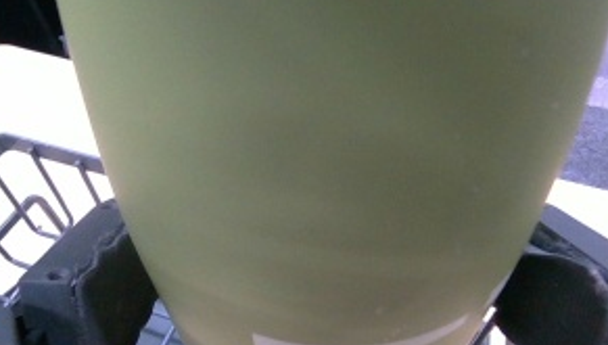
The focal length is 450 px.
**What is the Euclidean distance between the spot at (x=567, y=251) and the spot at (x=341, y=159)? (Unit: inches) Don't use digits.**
Two inches.

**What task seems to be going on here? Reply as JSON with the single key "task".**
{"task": "holding a smooth, rounded container above a wire rack"}

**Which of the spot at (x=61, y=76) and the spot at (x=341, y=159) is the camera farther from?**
The spot at (x=61, y=76).

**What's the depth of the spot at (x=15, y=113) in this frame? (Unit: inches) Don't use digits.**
Fifteen inches.

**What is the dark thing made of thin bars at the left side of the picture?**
A wire rack or basket

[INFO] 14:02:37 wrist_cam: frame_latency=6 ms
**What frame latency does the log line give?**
The log line gives a frame latency of 6 ms.

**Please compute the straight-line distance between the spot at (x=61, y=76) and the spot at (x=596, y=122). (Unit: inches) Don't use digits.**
Fifty-six inches.

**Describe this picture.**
A close-up view shows a smooth, dull green container that narrows toward the bottom, between dark gripper fingers, with a dark wire rack and a bright white surface behind it.

